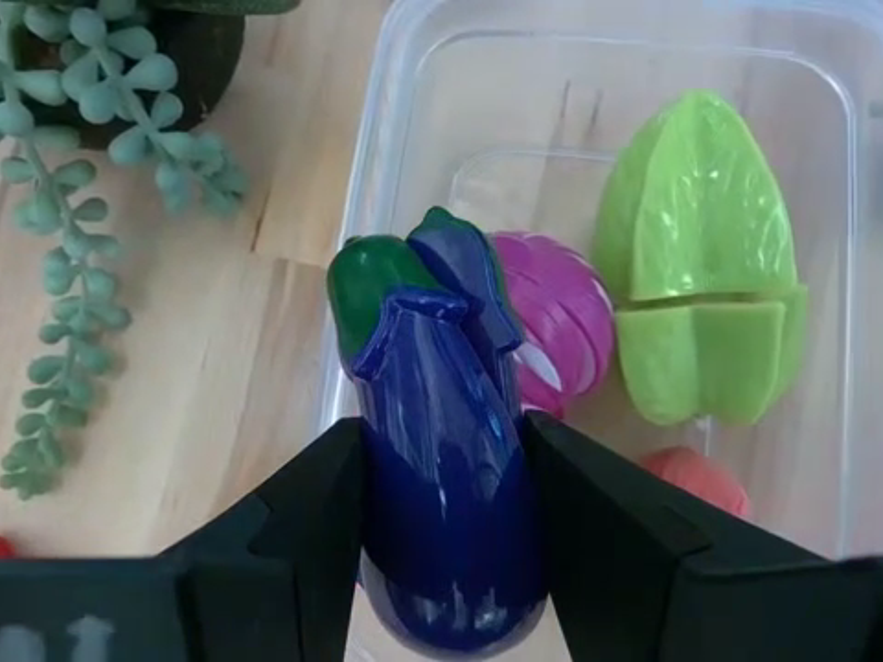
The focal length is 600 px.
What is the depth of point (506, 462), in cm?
9.0
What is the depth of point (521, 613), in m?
0.089
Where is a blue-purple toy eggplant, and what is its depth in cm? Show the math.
Location: (449, 525)
Edges: (367, 449), (515, 431)
Apparent size = sqrt((515 - 367)^2 + (449 - 431)^2) = 149 px
Physical size ≈ 2.3 cm
Depth = focal length * physical size / apparent size = 600 * 2.3 / 149 = 9.3 cm
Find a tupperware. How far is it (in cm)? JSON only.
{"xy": [519, 83], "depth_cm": 19.0}
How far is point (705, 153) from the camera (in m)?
0.132
